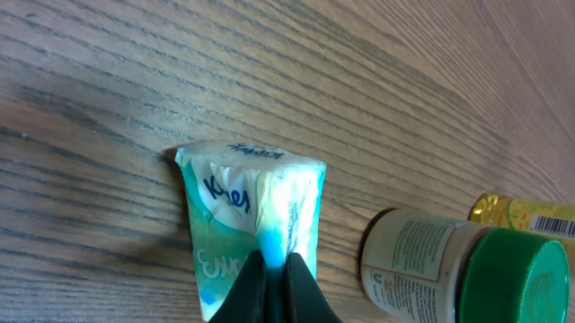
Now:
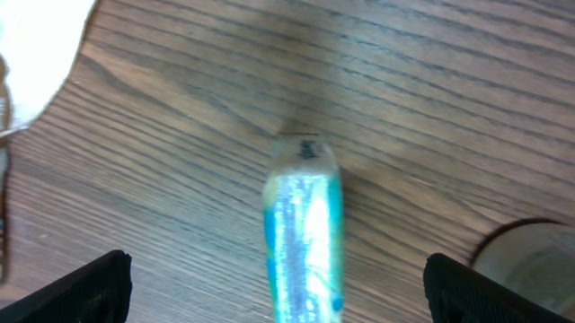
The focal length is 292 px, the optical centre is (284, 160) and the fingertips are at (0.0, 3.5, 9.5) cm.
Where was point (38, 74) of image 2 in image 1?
out of view
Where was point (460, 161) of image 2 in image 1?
[337, 168]
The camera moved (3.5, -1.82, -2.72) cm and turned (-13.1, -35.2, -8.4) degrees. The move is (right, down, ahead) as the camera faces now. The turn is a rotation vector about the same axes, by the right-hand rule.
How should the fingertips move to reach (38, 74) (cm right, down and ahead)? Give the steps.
Match in image 1: out of view, so can't triangulate
Depth ≈ 13.9 cm
Right of the camera ≈ -11.9 cm
Down from the camera ≈ -4.1 cm
Offset = (right, down, depth) − fingertips = (-11.9, -4.1, 13.9) − (0.0, 3.5, 9.5) = (-11.9, -7.6, 4.4) cm
Would closing now pinch that exact spot? no
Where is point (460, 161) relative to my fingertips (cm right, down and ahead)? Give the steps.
Match in image 1: (337, 168)
Lens distortion: small
Without the rotation = (337, 168) rotated by (13.1, 35.2, 8.4) degrees = (589, 116)
Disparity in x = 589 − 460 = 129 px
Pixels from centre = 589 − 284 = 305 px
Depth = (focal length × move right − pixels from centre × move ahead) / disparity = (292 × 3.5 − 305 × (-2.72)) / 129 = (1022 − (-829.6)) / 129 = 1851.6 / 129 = 14.4 cm
Right of the camera = (x − centre x) × depth / focal length = (460 − 284) × 14.4 / 292 = 8.7 cm
Down from the camera = (y − centre y) × depth / focal length = (161 − 160) × 14.4 / 292 = 0.0 cm
Offset = (right, down, depth) − fingertips = (8.7, 0.0, 14.4) − (0.0, 3.5, 9.5) = (8.7, -3.5, 4.9) cm
Would closing now pinch that exact spot? no
